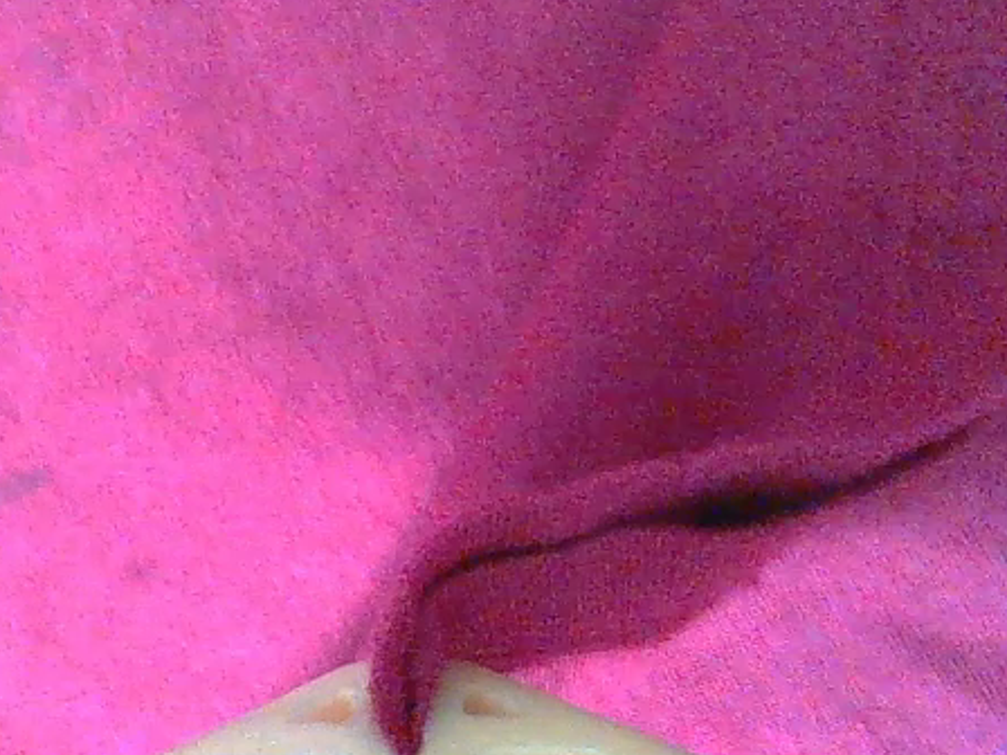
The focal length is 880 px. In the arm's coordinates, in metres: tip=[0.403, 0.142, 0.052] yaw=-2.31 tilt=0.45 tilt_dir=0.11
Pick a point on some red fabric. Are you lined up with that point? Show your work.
Red fabric: pixel (176, 214)
Spot straight below the gripper: (469, 608)
Offset right in the image ~ -0.049 m
Offset up in the image ~ 0.053 m
Image right, in the arm's axes = (cos(yaw), sin(yaw)) = (cos(-2.31), sin(-2.31)) = (-0.674, -0.739)
Image up, in the arm's axes = (-sin(yaw), cos(yaw)) = (0.739, -0.674)
Move = offset right * image right + offset up * image up = -0.049 * (-0.674, -0.739) + 0.053 * (0.739, -0.674) = (0.072, 0.000) m
Target = tip + move = (0.403, 0.142) + (0.072, 0.000) = (0.475, 0.142) m
Distance to move = sqrt(0.072**2 + 0.000**2) = 0.072 m
Lined up (within 0.02 m)? 0.072 >= 0.02, so no
